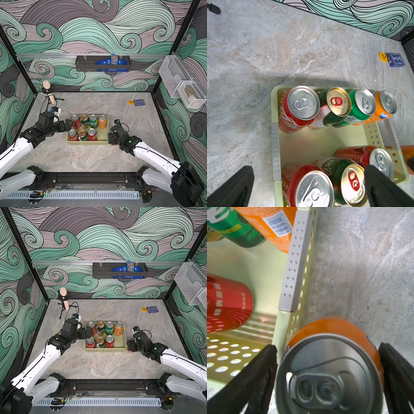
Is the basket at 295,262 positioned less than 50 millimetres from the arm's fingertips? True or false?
false

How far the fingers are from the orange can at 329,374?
32 millimetres

